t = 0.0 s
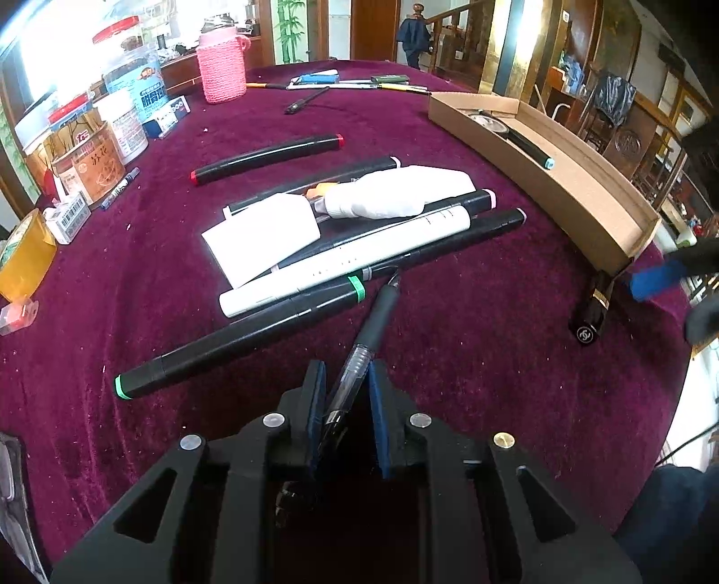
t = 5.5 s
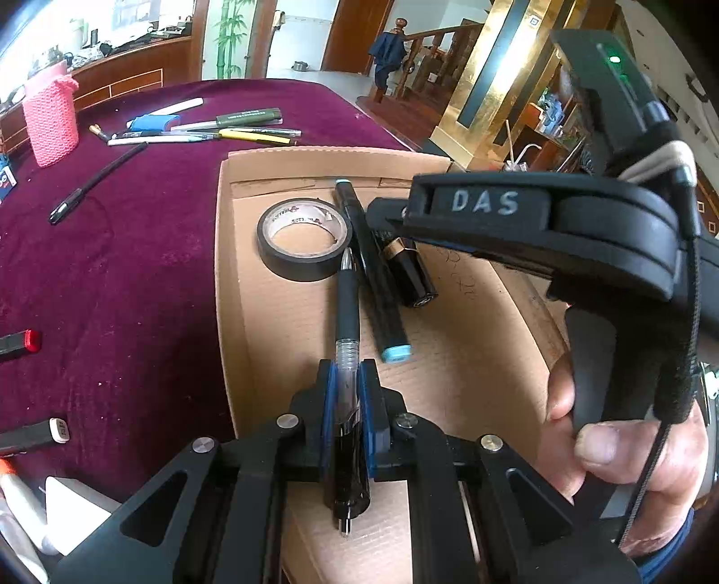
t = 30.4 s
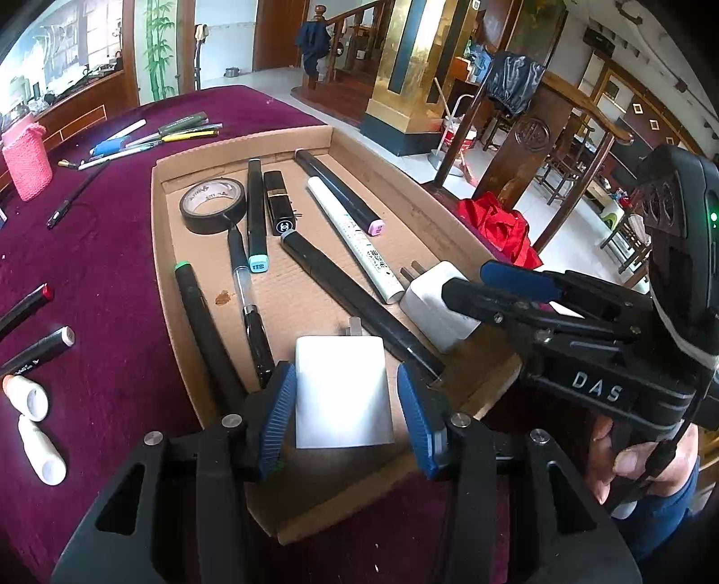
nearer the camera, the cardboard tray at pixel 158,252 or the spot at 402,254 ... The cardboard tray at pixel 158,252
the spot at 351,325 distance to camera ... 0.161 metres
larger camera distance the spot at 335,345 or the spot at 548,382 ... The spot at 335,345
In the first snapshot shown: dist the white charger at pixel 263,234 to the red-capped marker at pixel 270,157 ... 0.134 metres
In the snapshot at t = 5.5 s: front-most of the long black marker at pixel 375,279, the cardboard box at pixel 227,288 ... The cardboard box
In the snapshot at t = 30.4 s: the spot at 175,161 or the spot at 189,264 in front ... The spot at 189,264
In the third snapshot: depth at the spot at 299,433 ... 0.112 metres
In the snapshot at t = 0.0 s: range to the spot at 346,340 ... 0.138 metres
